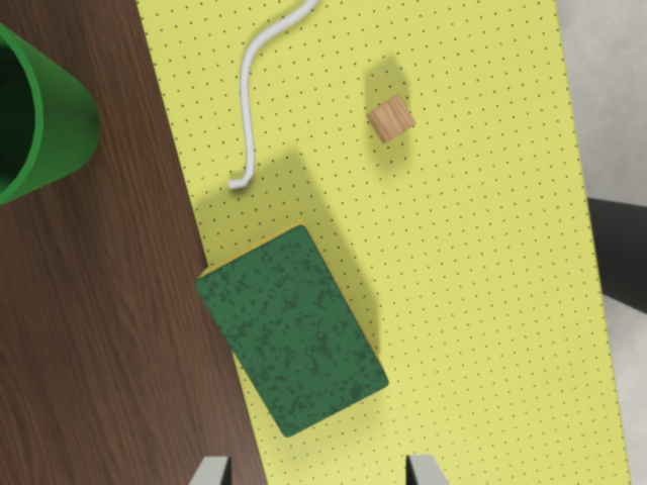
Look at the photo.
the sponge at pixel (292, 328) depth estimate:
11.7 in
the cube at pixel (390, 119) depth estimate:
11.6 in
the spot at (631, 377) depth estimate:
39.8 in
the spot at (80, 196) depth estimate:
12.2 in
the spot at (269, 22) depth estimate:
11.9 in
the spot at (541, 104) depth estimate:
12.5 in
